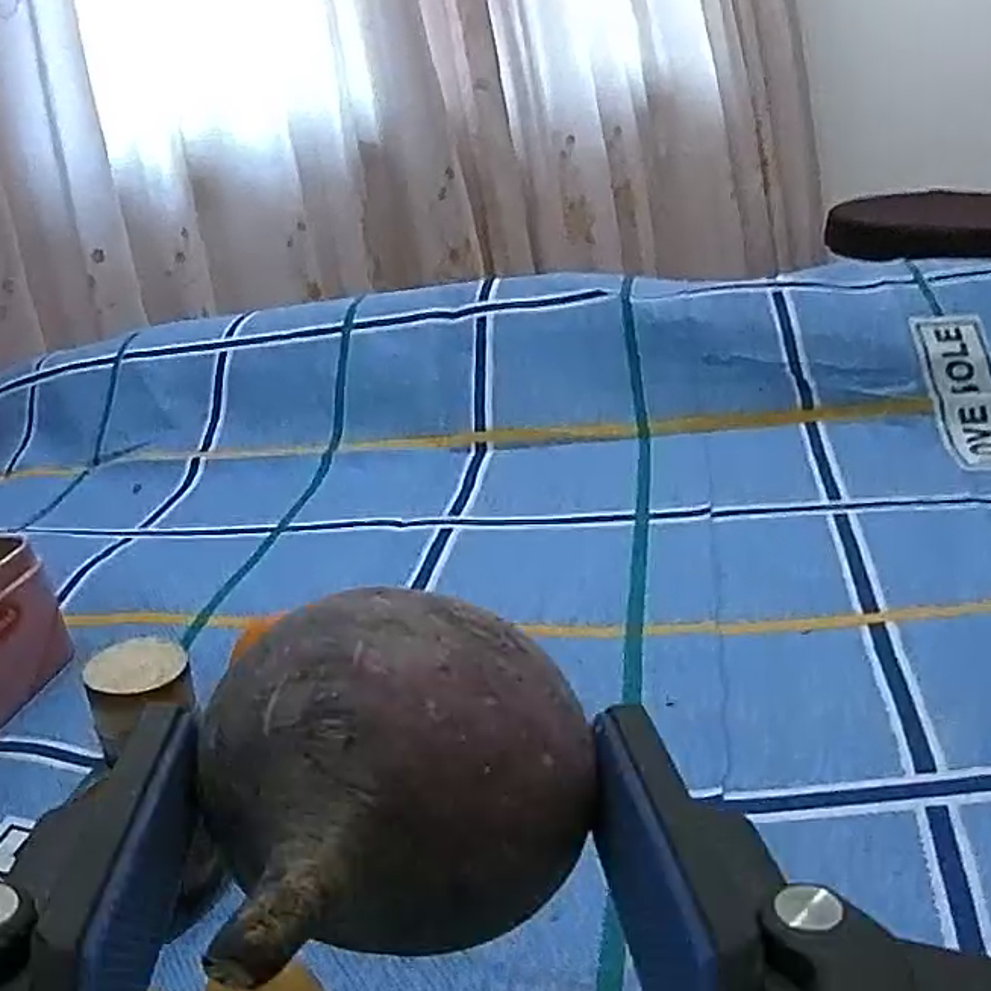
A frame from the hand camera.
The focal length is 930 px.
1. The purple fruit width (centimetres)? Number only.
4.7
